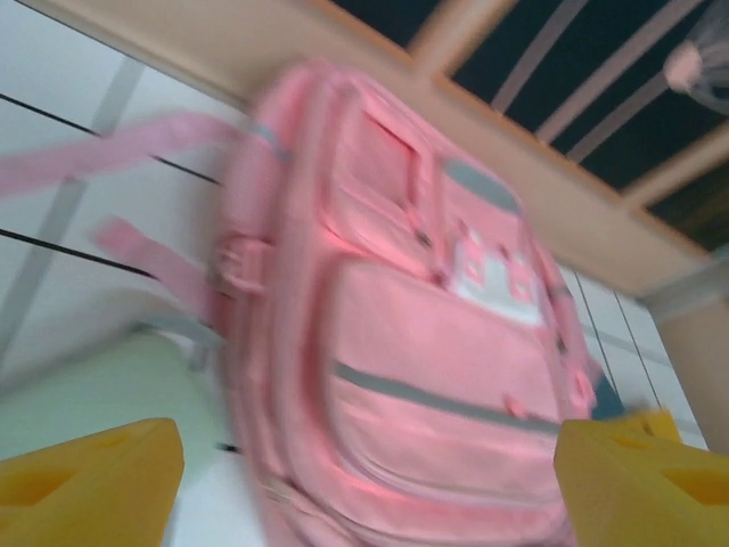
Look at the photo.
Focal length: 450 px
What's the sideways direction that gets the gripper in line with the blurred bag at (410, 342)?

right

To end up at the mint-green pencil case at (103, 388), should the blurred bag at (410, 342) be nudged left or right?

left

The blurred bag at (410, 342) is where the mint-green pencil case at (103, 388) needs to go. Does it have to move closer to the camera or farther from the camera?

farther

